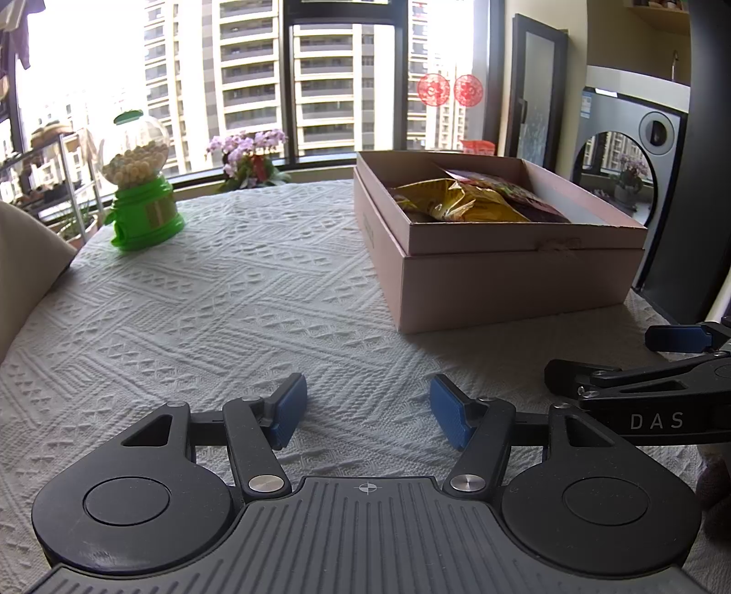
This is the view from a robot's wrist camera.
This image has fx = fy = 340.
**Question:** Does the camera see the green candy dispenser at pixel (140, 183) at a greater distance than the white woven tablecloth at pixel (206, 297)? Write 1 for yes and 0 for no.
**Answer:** 1

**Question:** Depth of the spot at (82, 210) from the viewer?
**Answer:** It's 146.8 cm away.

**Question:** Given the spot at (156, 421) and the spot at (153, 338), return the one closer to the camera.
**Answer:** The spot at (156, 421).

